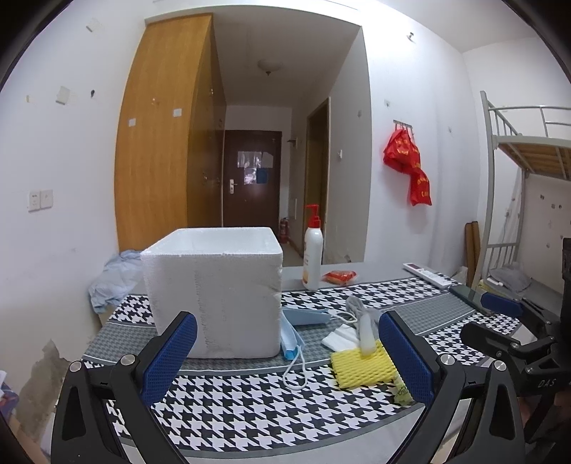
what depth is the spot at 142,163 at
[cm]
118.4
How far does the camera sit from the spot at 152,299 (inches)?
9.3
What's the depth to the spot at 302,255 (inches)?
125.0
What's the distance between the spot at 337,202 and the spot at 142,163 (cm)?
168.9
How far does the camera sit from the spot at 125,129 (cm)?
107.2
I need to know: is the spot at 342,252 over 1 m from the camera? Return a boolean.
true
